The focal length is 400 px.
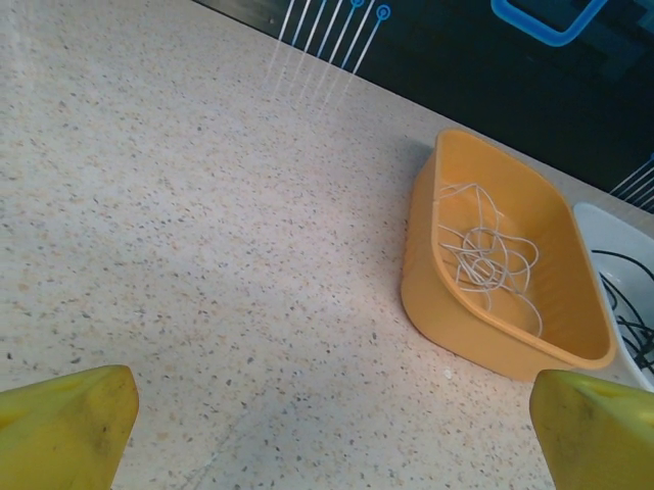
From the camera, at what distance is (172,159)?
0.316 metres

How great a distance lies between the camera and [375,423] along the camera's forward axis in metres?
0.248

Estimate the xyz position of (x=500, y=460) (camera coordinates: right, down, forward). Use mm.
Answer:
(118, 147, 267)

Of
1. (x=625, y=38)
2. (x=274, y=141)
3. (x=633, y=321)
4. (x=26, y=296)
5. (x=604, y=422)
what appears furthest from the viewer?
(x=625, y=38)

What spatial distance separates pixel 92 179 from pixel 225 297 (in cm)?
12.6

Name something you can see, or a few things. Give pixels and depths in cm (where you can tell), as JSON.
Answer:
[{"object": "orange tray", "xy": [480, 341], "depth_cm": 27.7}, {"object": "pale whitish cable", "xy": [484, 256]}]

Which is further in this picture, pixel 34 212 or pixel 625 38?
pixel 625 38

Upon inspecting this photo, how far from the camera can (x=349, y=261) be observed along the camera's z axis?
32.6cm

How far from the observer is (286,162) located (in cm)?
37.2

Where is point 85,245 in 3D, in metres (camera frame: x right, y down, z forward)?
(-0.149, 0.001, 0.243)

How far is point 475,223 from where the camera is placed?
0.437 meters

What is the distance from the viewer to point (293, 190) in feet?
1.154

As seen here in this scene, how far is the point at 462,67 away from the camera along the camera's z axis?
54.8 centimetres

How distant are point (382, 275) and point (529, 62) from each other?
0.414 meters

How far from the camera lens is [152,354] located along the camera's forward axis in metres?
0.219

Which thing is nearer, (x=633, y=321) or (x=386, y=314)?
(x=386, y=314)

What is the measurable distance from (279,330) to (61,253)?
139 mm

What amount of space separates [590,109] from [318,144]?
44.5 cm
